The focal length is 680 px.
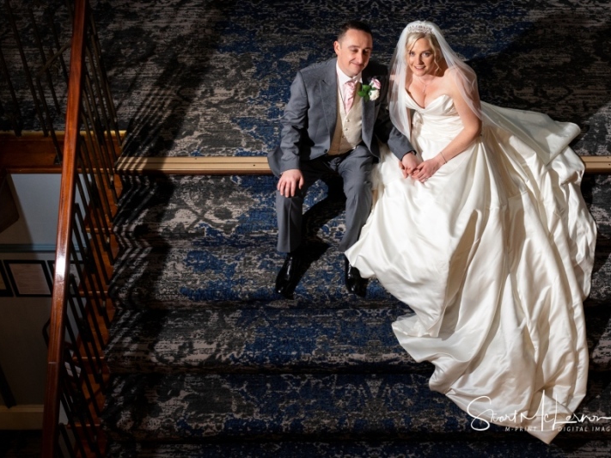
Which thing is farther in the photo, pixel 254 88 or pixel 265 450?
pixel 254 88

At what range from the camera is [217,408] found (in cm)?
353

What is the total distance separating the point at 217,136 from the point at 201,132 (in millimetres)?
112

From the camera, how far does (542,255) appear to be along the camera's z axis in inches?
133

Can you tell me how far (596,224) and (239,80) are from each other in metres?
2.42

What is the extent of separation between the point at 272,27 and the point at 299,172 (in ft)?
6.23

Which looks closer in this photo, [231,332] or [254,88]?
[231,332]

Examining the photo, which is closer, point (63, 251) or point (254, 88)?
point (63, 251)

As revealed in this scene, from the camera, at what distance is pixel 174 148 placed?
417 cm

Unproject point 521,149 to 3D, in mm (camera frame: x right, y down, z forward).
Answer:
(1147, -420, 3619)

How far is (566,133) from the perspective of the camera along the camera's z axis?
3.92 metres

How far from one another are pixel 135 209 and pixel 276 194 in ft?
2.79

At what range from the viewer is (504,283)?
3.32m

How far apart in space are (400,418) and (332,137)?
1490 millimetres

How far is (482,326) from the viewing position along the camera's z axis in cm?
330

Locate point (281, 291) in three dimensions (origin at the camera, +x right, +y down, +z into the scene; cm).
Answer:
(-13, 34, 368)

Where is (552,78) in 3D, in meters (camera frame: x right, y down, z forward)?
(1.63, -0.99, 4.49)

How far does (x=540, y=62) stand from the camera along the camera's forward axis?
15.1 ft

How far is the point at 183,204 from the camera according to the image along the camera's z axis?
13.3ft

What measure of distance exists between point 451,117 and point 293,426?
1762mm

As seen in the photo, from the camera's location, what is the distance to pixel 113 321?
12.4 ft
